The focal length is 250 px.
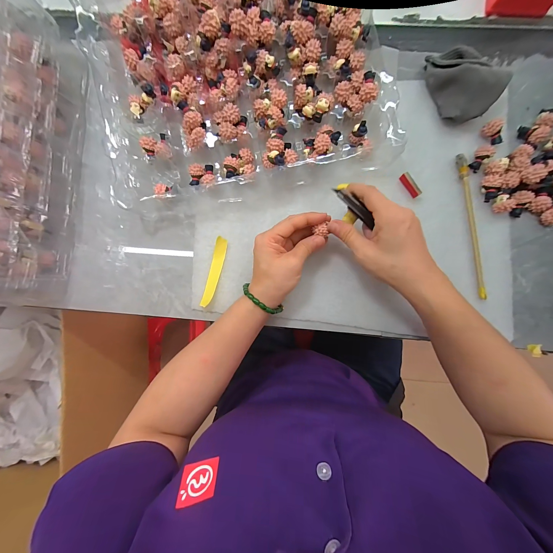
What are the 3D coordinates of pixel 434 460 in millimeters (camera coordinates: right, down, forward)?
(131, 151, 204)

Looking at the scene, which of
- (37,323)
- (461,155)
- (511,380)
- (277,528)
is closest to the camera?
(277,528)

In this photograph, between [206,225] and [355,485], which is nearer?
[355,485]

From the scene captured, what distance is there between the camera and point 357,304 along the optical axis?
0.32 m

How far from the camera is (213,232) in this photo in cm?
33.4

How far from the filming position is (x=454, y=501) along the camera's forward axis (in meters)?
0.18

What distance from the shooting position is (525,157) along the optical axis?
0.30m

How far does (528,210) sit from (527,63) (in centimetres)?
20.6

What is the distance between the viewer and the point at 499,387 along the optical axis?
24.1 cm

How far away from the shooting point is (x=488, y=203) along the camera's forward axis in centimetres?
31.8

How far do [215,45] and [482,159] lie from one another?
1.177 feet

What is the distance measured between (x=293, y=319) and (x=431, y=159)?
27.9cm

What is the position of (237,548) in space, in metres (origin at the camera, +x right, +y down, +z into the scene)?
(-0.024, 0.167, 0.152)

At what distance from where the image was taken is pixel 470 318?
0.24 metres

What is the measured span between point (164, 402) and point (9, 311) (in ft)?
1.75

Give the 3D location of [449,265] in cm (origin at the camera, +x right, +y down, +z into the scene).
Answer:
(22.6, -1.4, 32.5)

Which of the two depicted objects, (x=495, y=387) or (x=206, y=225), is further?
(x=206, y=225)

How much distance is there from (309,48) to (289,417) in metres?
0.42

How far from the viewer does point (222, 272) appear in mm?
330

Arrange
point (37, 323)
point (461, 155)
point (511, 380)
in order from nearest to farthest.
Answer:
1. point (511, 380)
2. point (461, 155)
3. point (37, 323)

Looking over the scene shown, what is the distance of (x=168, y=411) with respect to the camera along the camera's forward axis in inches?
10.25

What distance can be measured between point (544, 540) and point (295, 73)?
0.48 meters

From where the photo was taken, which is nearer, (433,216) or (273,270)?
(273,270)
